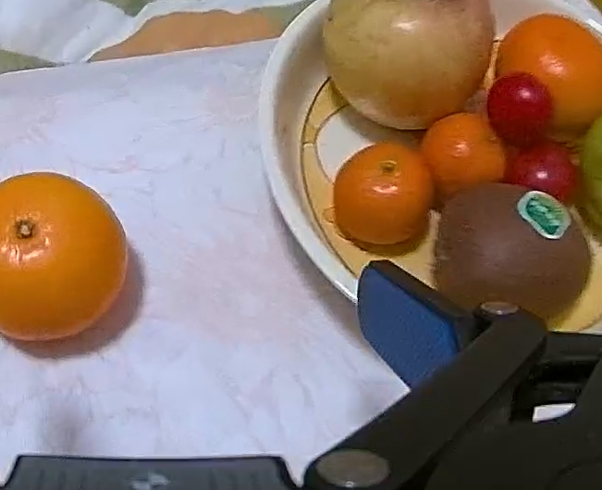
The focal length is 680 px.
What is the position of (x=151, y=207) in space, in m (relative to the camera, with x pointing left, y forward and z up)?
(0.059, 0.268, 0.015)

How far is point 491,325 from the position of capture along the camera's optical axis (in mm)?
100

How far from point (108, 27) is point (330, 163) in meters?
0.362

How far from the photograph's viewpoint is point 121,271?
226 mm

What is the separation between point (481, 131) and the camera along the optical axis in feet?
0.853

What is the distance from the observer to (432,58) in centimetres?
24.8

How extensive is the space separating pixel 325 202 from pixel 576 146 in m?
0.115

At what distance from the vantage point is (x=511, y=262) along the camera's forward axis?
226 millimetres

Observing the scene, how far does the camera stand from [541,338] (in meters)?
0.092

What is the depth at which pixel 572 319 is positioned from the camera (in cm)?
25.9

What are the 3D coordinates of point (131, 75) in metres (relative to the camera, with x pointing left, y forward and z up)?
(0.079, 0.312, 0.080)

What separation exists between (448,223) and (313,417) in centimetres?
8.0

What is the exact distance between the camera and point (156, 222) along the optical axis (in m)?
0.265

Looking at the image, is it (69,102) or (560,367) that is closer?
(560,367)

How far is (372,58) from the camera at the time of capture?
0.829 ft

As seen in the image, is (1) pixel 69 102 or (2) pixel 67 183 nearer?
(2) pixel 67 183

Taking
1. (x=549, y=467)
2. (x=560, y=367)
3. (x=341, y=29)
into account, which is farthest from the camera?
(x=341, y=29)

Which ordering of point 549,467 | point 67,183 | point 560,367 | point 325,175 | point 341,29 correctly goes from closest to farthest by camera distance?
point 549,467, point 560,367, point 67,183, point 341,29, point 325,175

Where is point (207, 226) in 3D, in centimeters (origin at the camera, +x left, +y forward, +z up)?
(3.6, 26.7, 0.7)

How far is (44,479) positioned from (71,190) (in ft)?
0.566

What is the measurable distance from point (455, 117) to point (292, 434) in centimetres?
13.2

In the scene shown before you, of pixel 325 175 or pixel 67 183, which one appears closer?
pixel 67 183
